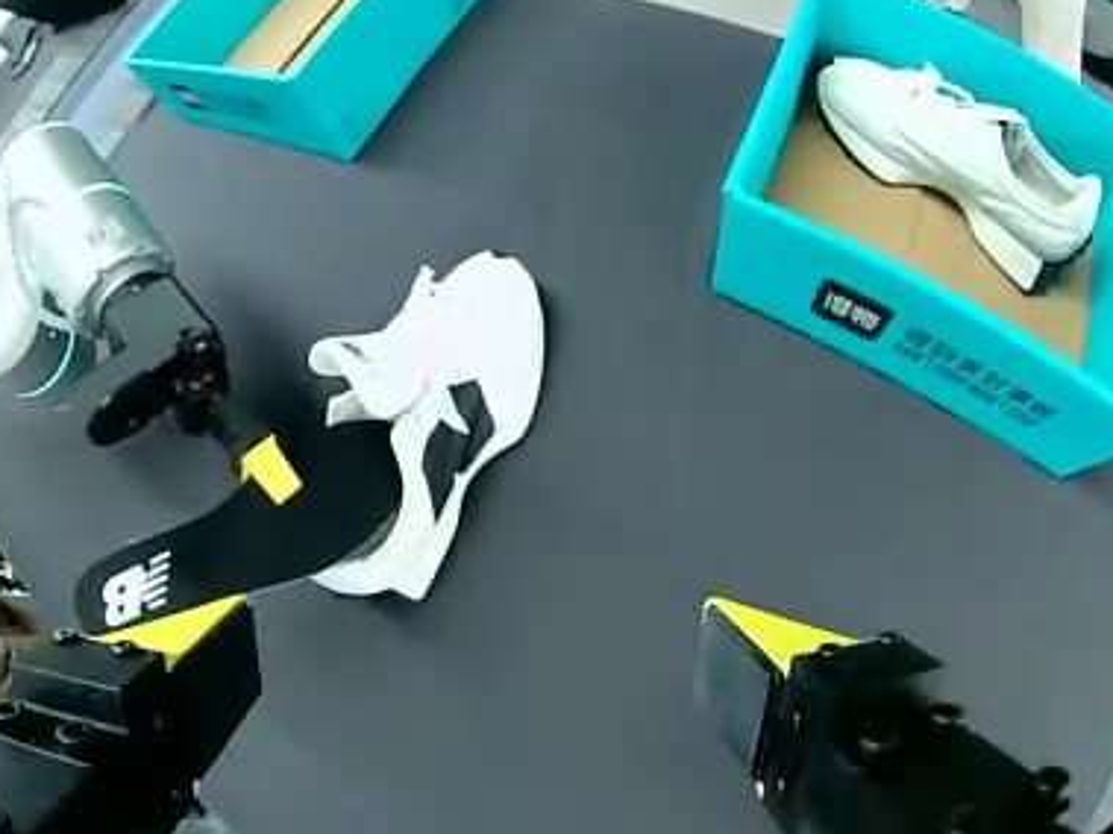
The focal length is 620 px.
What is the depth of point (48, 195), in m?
0.372
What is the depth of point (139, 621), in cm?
31.8
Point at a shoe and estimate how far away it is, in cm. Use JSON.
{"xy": [450, 374], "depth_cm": 43.2}
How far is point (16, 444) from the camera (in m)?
0.689
